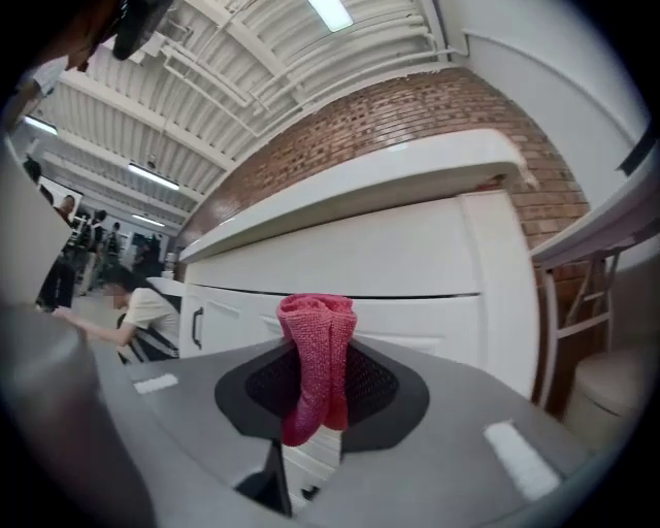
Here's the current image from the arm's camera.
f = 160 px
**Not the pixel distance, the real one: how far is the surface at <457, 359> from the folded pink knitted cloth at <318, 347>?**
Roughly 11.4 cm.

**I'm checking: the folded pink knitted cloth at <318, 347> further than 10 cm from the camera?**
No.

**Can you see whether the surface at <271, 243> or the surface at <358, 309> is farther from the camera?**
The surface at <271, 243> lies farther out.

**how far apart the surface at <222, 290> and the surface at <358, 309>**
34.1 cm or so.

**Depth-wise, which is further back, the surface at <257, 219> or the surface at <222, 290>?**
The surface at <222, 290> sits farther back.

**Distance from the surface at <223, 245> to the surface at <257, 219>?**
Somewhere around 17.2 cm.

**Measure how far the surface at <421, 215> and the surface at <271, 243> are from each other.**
They're about 22.2 cm apart.

